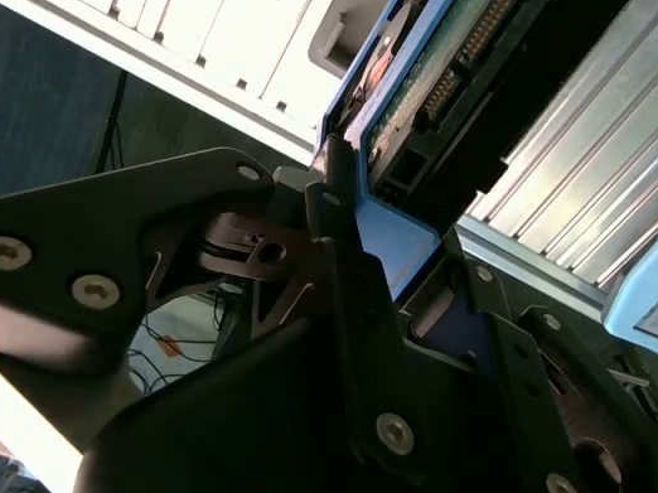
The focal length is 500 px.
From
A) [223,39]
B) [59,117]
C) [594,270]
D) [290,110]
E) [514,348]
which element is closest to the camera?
[514,348]

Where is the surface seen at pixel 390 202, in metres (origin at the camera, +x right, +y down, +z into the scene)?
(0.016, -0.012, 0.134)

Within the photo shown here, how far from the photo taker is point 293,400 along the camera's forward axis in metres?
0.071

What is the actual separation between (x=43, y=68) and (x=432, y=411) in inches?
57.72

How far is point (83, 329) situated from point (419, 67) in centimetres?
11.2

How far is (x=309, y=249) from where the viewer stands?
102 mm

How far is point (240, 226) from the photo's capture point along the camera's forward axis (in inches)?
4.15

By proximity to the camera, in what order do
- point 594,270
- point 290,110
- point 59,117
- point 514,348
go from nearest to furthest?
point 514,348 < point 290,110 < point 594,270 < point 59,117

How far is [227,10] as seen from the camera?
0.414m

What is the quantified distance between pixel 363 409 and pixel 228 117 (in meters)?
0.430

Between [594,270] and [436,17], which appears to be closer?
[436,17]

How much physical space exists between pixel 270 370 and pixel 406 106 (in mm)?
88

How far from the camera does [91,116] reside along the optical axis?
4.329 feet

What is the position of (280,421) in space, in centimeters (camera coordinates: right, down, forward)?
(-0.6, 2.3, 6.8)

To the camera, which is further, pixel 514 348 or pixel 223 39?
pixel 223 39

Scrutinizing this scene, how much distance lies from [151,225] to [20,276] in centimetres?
2.3

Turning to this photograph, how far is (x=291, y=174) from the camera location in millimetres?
124

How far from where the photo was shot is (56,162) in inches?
55.17

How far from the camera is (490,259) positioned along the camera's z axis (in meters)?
0.535

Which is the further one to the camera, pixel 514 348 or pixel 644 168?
pixel 644 168

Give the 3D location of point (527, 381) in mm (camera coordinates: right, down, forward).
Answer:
(36, 24, 89)

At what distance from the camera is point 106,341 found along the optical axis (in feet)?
0.220

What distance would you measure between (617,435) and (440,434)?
0.150 feet
